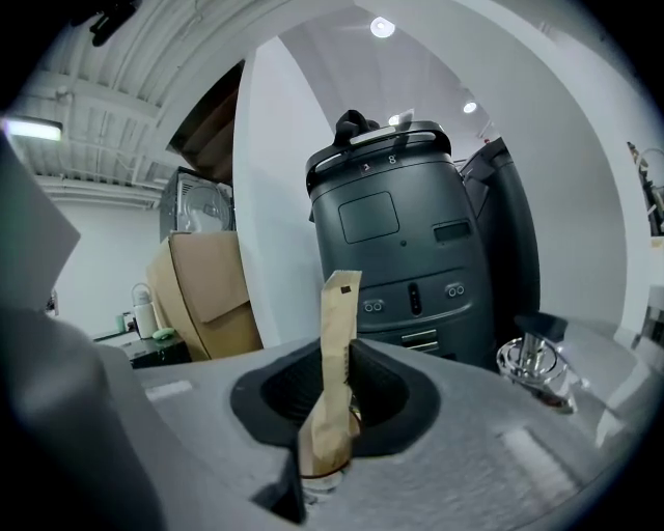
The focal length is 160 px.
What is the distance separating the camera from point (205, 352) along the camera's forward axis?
350 millimetres

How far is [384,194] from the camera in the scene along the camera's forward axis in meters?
0.415

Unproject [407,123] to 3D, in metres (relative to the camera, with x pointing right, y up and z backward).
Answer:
(0.197, 0.378, -0.329)

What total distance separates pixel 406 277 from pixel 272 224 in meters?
0.484

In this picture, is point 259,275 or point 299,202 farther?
point 299,202

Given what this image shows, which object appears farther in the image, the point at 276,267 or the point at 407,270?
the point at 276,267

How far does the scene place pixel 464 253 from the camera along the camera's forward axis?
361 mm

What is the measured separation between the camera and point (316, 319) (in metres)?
0.707

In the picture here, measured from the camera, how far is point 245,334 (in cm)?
48.1

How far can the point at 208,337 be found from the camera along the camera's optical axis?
1.190 ft

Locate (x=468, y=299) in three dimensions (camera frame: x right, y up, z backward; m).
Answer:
(0.370, -0.108, -0.356)

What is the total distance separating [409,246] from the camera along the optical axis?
0.400m

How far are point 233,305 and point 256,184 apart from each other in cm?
42.4

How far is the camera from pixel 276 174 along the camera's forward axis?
2.050 ft

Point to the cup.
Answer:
[316, 478]

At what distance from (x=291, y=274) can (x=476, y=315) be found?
64.2 cm

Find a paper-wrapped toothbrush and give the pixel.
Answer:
(337, 342)

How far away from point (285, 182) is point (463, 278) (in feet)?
2.624

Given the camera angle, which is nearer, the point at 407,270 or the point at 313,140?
the point at 407,270
